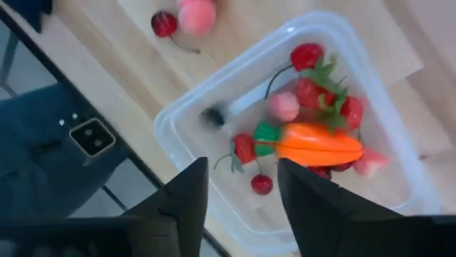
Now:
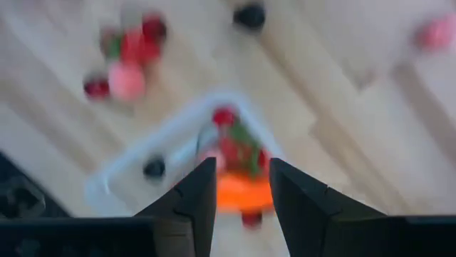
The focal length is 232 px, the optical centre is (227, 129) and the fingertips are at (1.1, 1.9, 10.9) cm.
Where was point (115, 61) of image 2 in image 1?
out of view
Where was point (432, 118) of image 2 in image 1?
out of view
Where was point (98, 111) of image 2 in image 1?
[164, 51]
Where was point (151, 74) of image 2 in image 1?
[222, 7]
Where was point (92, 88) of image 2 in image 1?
[161, 22]
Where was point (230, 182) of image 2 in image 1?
[301, 133]
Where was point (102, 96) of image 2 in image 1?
[169, 33]
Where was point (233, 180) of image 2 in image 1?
[305, 132]
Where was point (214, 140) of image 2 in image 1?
[289, 83]
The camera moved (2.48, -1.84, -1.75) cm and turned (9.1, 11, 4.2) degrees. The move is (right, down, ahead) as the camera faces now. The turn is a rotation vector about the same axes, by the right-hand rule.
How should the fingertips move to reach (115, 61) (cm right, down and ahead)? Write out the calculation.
Match in image 1: out of view, so can't triangulate
Depth ~ 21.5 cm
Right of the camera = (x - centre x) * depth / focal length = (115 - 227) * 21.5 / 232 = -10.4 cm
Down from the camera = (y - centre y) * depth / focal length = (61 - 129) * 21.5 / 232 = -6.3 cm
Offset = (right, down, depth) - fingertips = (-10.4, -6.3, 21.5) - (1.1, 1.9, 10.9) = (-11.5, -8.2, 10.6) cm
Between the fingers? no
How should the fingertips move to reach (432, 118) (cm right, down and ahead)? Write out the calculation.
Match in image 1: out of view, so can't triangulate
Depth ~ 20.8 cm
Right of the camera ~ 18.7 cm
Down from the camera ~ -1.0 cm
Offset = (right, down, depth) - fingertips = (18.7, -1.0, 20.8) - (1.1, 1.9, 10.9) = (17.6, -2.9, 9.9) cm
Between the fingers? no
